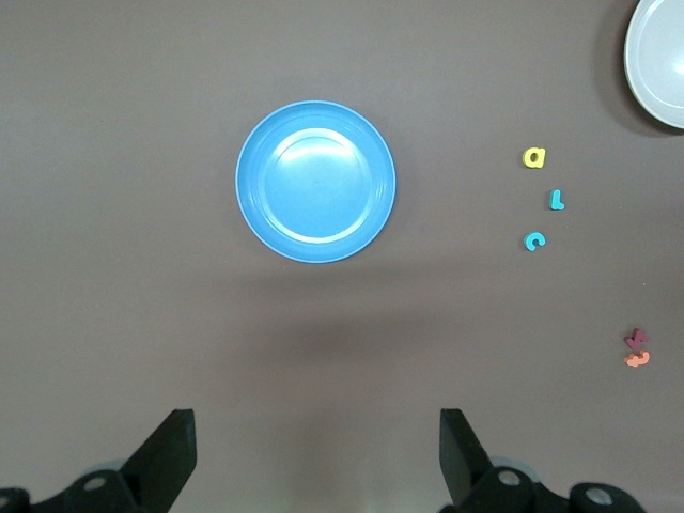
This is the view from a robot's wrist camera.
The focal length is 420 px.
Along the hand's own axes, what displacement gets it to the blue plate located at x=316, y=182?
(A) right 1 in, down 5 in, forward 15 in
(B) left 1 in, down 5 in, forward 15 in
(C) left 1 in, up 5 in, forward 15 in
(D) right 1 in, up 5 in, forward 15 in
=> (C)
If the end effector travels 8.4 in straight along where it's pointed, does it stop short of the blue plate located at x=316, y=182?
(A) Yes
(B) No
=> (A)
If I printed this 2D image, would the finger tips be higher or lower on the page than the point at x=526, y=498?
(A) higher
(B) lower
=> (A)
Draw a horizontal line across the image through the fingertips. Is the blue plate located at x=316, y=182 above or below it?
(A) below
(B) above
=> (B)
